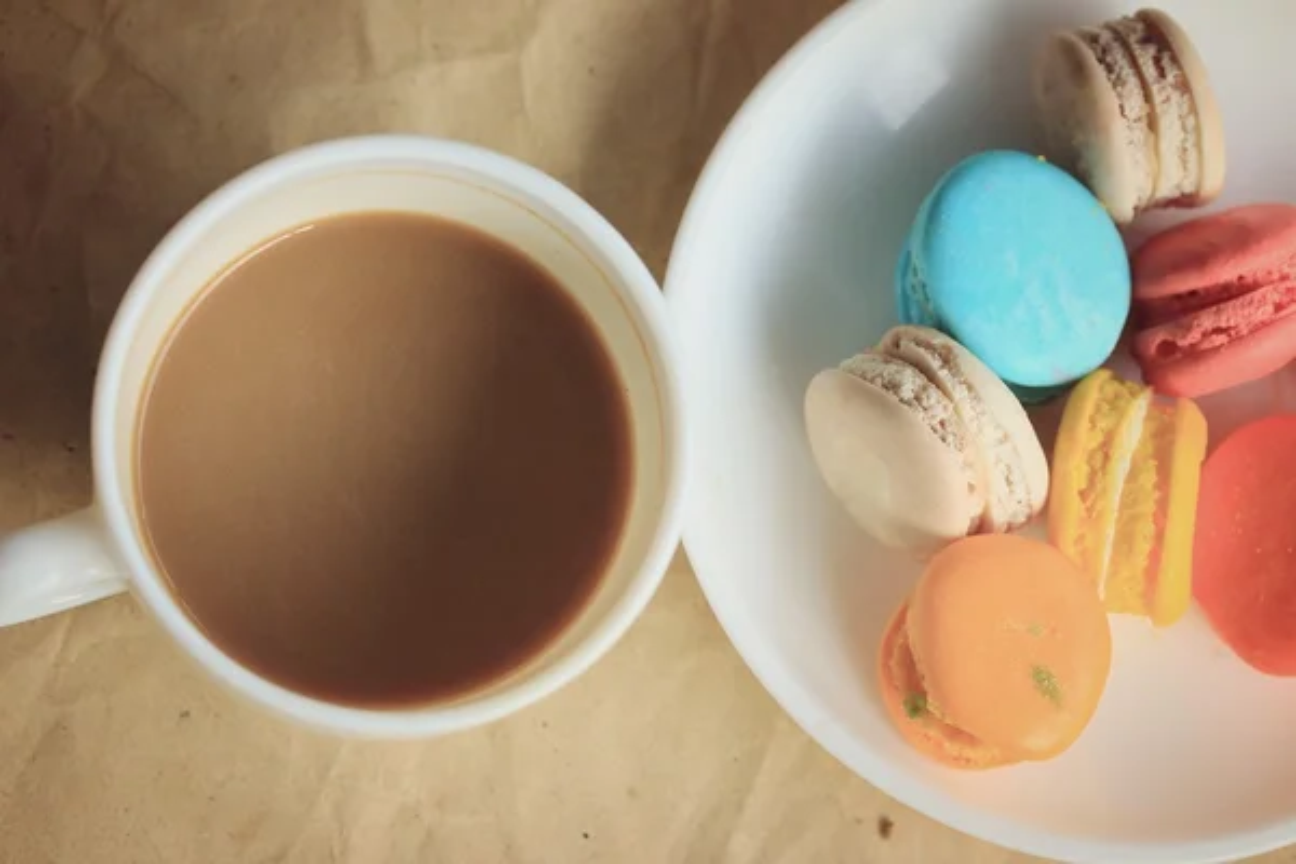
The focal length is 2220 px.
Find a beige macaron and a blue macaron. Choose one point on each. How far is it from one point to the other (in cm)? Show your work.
Beige macaron: pixel (925, 443), depth ≈ 34.7 cm
Blue macaron: pixel (1018, 271), depth ≈ 35.3 cm
Gap in the image plane ≈ 3.2 cm
Depth gap = 35.3 - 34.7 = 0.6 cm
Total distance = √(gap in the image plane² + depth gap²) = √(3.2² + 0.6²) = 3.3 cm
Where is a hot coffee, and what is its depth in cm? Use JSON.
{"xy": [383, 461], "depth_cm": 32.4}
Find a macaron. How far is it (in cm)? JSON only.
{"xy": [1128, 493], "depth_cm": 36.0}
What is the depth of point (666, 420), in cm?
31.8
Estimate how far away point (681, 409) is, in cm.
31.5
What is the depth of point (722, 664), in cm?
37.7
